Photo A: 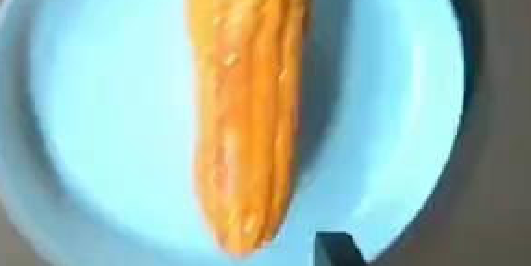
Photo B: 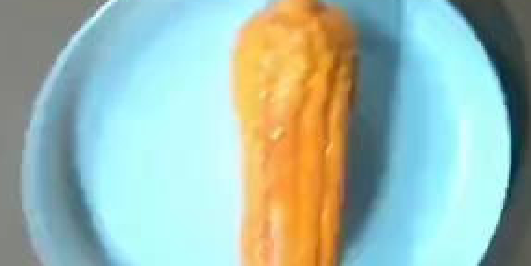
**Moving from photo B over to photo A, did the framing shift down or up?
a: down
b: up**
a: down

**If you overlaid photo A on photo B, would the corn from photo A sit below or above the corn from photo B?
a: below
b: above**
b: above

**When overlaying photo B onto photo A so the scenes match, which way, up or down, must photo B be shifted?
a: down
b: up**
b: up

